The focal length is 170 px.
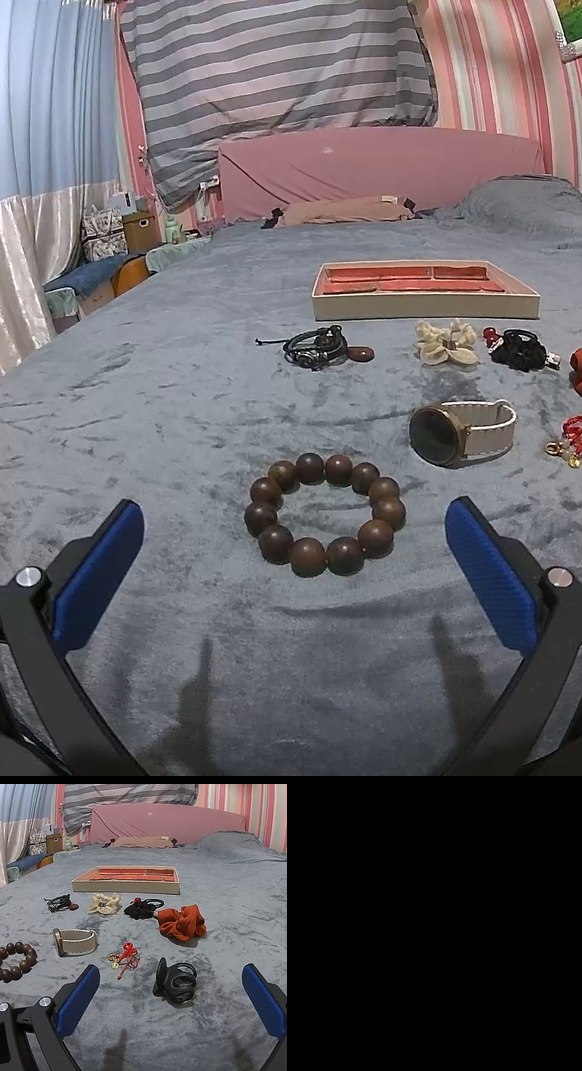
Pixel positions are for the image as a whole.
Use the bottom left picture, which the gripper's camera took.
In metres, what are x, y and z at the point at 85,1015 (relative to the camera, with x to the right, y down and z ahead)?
(-0.067, 0.096, 0.165)

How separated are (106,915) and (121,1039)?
0.859 feet

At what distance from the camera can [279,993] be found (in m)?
0.062

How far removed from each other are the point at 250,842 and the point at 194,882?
1.364 metres

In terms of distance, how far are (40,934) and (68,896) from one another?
0.483ft

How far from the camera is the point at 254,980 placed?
81 mm

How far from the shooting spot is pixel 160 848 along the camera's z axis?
1525 mm

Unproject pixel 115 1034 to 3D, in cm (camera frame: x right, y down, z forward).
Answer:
(-3.2, 10.6, 14.8)

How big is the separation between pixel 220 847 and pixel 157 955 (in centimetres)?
131.6

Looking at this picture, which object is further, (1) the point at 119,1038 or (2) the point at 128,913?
(2) the point at 128,913

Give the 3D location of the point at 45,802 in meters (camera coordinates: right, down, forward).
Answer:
(-1.525, -1.745, 1.712)

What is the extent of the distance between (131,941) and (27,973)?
183 mm

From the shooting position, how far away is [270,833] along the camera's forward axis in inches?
47.68

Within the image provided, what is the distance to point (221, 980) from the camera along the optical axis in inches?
8.27

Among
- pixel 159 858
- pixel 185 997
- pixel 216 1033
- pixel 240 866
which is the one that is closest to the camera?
pixel 216 1033

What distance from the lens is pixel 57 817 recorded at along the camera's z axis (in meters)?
1.918

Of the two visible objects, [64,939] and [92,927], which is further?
[92,927]

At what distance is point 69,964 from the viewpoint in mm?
237

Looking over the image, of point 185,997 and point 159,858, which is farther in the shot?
point 159,858

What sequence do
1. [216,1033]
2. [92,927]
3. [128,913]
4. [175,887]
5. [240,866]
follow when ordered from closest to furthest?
[216,1033], [92,927], [128,913], [175,887], [240,866]

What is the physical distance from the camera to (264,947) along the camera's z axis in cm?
26.5

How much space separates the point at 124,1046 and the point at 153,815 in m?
2.189

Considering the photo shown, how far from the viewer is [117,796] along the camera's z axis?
1696 millimetres
